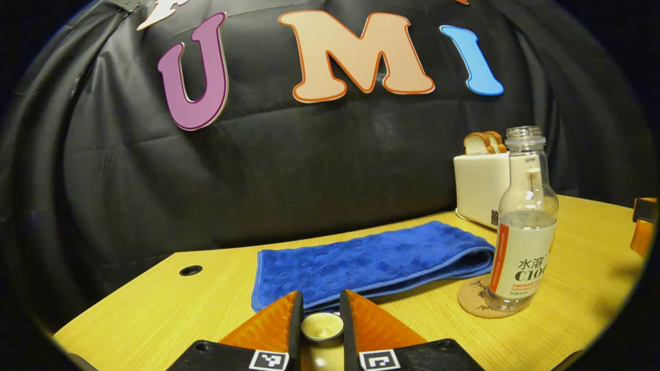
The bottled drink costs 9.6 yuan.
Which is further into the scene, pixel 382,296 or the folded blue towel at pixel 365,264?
the folded blue towel at pixel 365,264

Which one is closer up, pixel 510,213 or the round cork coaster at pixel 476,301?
pixel 510,213

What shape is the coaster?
The coaster is round.

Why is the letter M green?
The letter M is not green; it is a peach color with an orange-red edge.

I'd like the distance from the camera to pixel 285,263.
31.5 centimetres

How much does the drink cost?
9.6 yuan

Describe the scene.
A light wooden table holds a folded blue towel, a clear bottle on a coaster, and a white toaster with bread in it. Behind it hangs a black curtain decorated with colorful letters. Two orange gripper fingers with black-and-white markers are at the bottom of the view.

